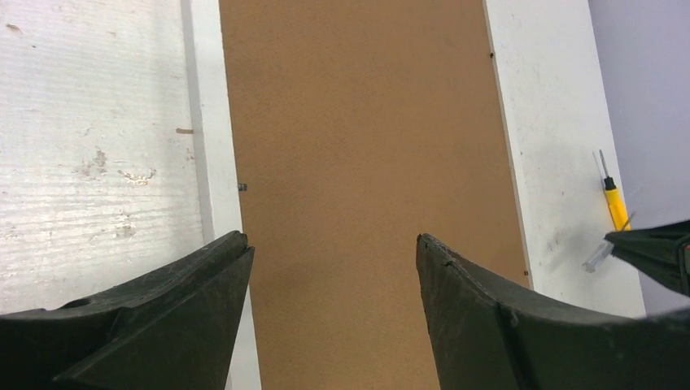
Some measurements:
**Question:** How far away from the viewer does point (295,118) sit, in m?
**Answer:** ~0.252 meters

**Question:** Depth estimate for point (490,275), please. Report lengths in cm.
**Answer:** ~9.6 centimeters

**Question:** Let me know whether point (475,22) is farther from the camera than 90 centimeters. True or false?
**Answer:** false

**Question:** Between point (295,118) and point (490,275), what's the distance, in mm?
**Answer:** ~190 millimeters

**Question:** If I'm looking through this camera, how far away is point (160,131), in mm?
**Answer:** ~219 millimeters

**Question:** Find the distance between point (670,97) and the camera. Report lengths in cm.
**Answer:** ~59.2 centimeters

